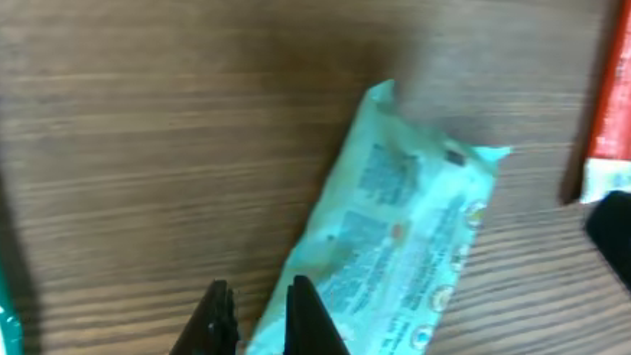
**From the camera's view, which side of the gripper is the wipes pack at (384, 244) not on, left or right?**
left

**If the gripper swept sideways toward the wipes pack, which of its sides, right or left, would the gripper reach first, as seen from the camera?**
left

